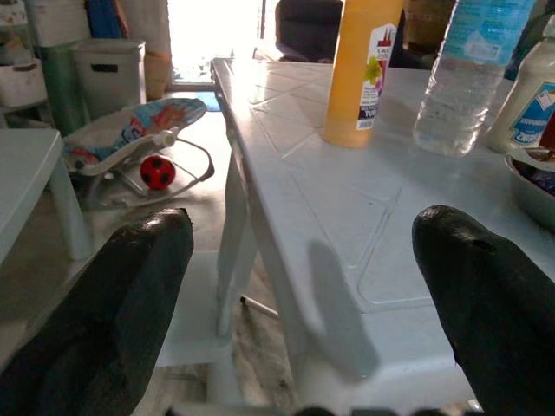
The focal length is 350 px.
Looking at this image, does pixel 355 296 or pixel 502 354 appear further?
pixel 355 296

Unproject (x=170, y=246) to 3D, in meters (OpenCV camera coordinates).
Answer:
(-0.027, 0.010, 0.084)

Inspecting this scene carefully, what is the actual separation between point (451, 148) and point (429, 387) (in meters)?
0.28

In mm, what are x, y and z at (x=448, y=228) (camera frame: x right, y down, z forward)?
(41, 6, 86)

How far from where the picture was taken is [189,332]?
67.3 centimetres

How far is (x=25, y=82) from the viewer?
1.28 meters

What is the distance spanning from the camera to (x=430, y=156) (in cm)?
37.0

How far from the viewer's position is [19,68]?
1.25 m

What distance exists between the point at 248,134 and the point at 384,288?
240 mm

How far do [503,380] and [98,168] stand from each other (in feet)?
4.44

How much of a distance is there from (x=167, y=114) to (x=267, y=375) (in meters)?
1.12

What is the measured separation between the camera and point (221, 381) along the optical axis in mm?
711

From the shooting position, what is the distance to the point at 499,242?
0.244 ft

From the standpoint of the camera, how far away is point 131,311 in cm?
6.3

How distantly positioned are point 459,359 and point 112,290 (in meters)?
0.08

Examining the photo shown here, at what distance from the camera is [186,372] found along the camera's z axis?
0.87m

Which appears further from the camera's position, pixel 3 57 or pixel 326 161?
pixel 3 57

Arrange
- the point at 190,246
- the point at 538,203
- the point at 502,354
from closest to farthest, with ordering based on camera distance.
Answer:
the point at 502,354, the point at 190,246, the point at 538,203

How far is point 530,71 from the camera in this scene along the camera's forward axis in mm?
368

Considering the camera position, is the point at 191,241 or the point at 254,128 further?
the point at 254,128

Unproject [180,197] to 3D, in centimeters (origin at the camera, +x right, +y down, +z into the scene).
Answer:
(-41.7, -3.6, 146.2)

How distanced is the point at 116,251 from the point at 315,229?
0.17 meters

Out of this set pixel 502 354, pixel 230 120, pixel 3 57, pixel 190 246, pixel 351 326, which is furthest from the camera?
pixel 3 57
